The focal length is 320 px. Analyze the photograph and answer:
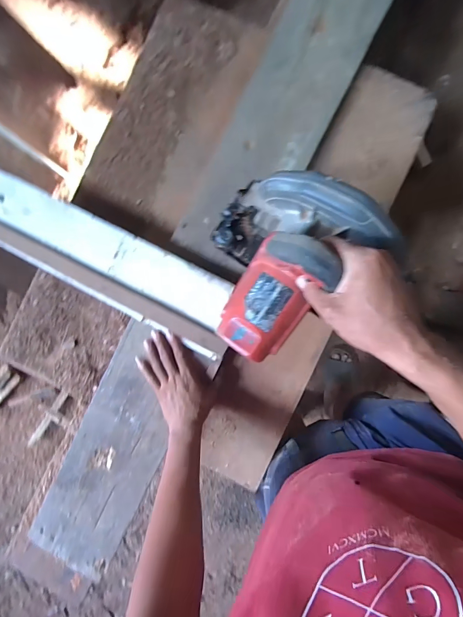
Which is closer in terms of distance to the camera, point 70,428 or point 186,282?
point 186,282

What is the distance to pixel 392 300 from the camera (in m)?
0.301

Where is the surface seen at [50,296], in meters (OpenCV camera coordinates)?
(-0.400, -0.026, 0.707)

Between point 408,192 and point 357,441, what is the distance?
1104mm

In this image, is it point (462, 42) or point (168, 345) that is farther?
point (462, 42)

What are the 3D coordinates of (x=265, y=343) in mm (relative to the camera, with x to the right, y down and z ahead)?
(41, 43, 398)

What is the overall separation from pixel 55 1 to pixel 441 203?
55.58 inches

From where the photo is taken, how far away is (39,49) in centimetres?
87.2

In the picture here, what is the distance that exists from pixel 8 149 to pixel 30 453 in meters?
1.160

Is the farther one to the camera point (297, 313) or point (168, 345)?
point (168, 345)

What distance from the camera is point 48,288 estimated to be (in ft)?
2.352

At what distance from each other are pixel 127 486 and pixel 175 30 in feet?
3.189

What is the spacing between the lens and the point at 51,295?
70.8 cm

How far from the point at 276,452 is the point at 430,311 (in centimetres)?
94.1

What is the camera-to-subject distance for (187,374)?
1.989 ft

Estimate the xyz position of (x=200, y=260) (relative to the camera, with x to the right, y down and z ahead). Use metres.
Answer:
(-0.064, -0.099, 0.667)

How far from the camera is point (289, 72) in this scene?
0.651 m

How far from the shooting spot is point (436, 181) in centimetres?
130.5

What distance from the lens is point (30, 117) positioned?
0.959 m

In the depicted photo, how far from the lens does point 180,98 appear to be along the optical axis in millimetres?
704

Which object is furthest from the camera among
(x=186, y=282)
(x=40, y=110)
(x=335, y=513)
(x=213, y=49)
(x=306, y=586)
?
(x=40, y=110)

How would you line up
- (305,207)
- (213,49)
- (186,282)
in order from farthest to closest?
(213,49)
(186,282)
(305,207)

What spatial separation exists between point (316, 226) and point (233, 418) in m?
0.445
